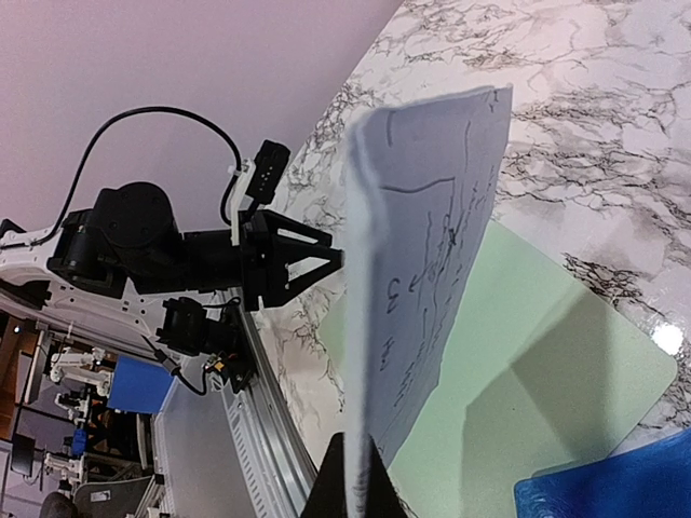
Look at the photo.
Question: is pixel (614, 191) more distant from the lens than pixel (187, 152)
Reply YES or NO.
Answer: NO

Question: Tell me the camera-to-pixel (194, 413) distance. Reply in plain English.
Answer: From the lens, pixel (194, 413) is about 0.677 m away.

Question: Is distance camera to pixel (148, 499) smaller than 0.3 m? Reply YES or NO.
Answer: NO

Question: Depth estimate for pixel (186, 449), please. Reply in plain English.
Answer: Pixel (186, 449) has a depth from the camera of 0.662 m.

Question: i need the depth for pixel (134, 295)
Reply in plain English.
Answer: The distance between the lens and pixel (134, 295) is 0.494 m.

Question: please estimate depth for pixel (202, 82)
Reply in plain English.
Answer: Looking through the camera, pixel (202, 82) is about 0.586 m away.

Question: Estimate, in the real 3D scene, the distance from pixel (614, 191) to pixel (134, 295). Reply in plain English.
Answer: The segment joining pixel (614, 191) and pixel (134, 295) has a length of 0.601 m.

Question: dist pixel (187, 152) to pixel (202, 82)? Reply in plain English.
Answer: The segment joining pixel (187, 152) and pixel (202, 82) has a length of 0.136 m.

